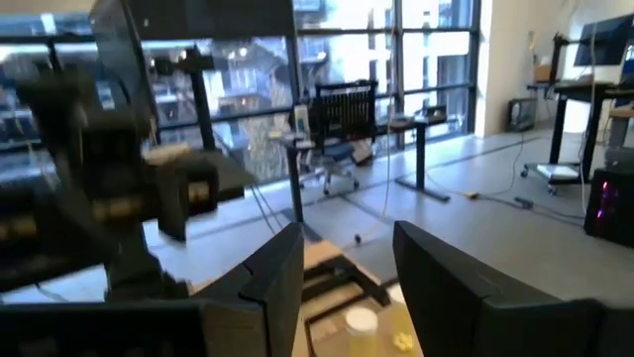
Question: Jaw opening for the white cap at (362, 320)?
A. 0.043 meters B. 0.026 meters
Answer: B. 0.026 meters

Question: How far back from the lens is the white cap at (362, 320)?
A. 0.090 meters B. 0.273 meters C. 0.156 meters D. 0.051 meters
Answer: B. 0.273 meters

